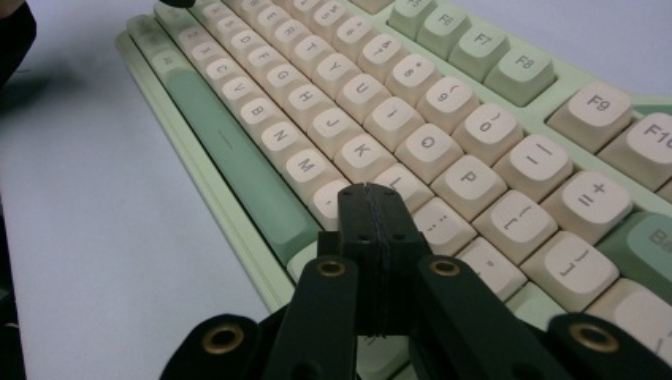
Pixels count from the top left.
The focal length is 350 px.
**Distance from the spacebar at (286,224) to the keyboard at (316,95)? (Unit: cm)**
5.8 centimetres

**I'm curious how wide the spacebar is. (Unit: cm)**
1.7 centimetres

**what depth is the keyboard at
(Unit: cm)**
14.4 centimetres

